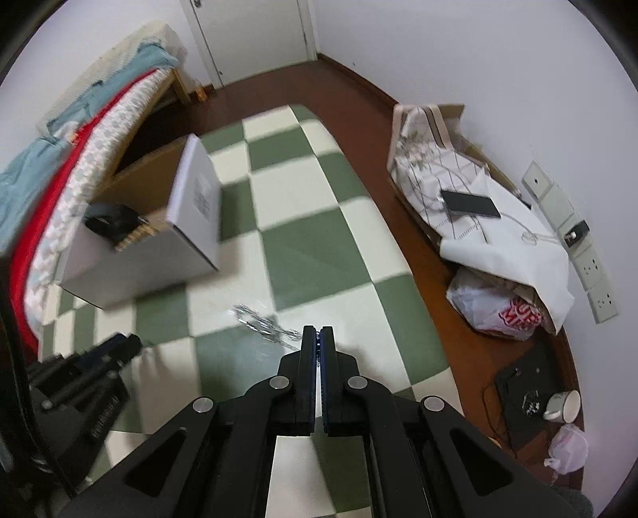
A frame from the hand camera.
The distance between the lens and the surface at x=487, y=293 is 47 centimeters.
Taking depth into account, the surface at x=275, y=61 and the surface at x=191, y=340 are 234 centimeters apart.
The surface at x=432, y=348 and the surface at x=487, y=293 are 45 centimeters apart.
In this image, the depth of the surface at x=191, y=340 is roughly 18 centimeters.
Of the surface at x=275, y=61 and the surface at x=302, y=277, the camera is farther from the surface at x=275, y=61.
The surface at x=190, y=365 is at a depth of 17 centimeters.
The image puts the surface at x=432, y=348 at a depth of 16 centimeters.
